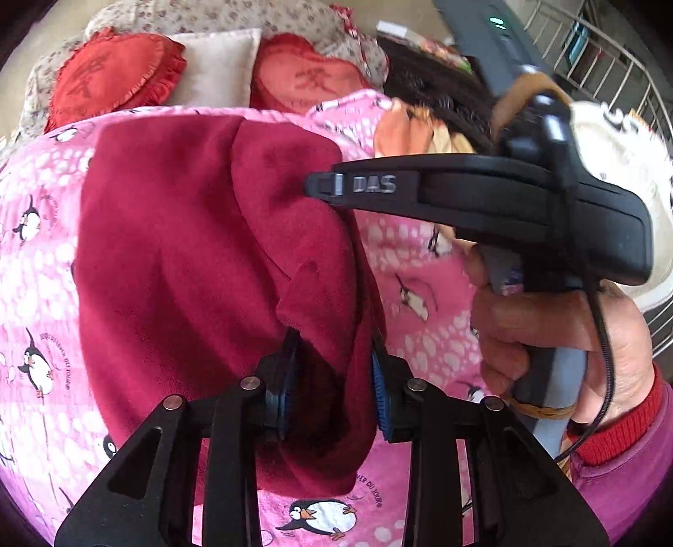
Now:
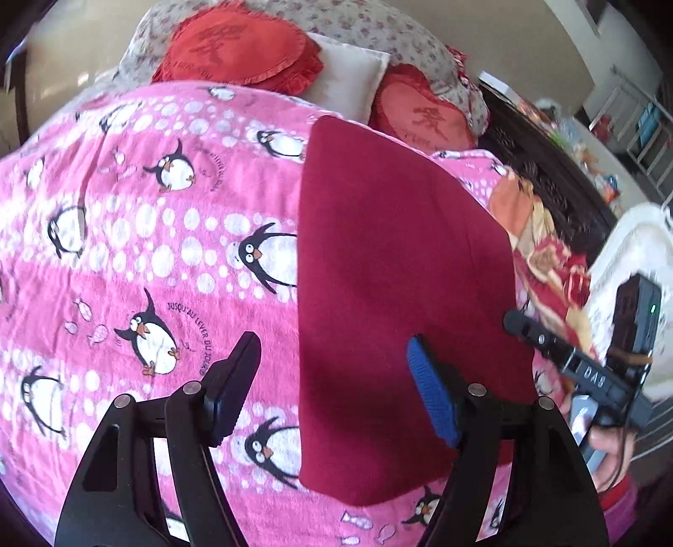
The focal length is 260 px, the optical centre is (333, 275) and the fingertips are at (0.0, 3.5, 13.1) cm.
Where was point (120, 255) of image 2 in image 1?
[10, 306]
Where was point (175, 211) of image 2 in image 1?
[29, 258]
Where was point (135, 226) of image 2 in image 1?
[12, 280]
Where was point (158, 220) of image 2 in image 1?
[22, 269]
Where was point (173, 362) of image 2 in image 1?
[50, 382]
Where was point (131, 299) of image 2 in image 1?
[21, 339]
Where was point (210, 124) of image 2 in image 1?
[53, 170]
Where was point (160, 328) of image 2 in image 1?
[39, 357]
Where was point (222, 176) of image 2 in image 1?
[57, 214]
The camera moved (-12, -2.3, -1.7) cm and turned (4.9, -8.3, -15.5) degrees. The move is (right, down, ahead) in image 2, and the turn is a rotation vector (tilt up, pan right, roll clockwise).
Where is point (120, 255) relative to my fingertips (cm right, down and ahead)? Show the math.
In image 1: (10, 306)
Lens distortion: too large to triangulate
Depth ~ 14.2 cm
Right of the camera ~ -15.5 cm
Down from the camera ~ -1.5 cm
From the fingertips = (right, down, depth) - fingertips = (-15.5, -1.5, 14.2) - (0.0, 3.5, 13.1) = (-15.5, -5.0, 1.1) cm
Is that point where the fingertips would close? no
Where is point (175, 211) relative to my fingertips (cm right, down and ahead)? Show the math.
In image 1: (29, 258)
Lens distortion: too large to triangulate
Depth ~ 16.7 cm
Right of the camera ~ -12.0 cm
Down from the camera ~ -4.9 cm
From the fingertips = (right, down, depth) - fingertips = (-12.0, -4.9, 16.7) - (0.0, 3.5, 13.1) = (-12.0, -8.4, 3.6) cm
Is that point where the fingertips would close? no
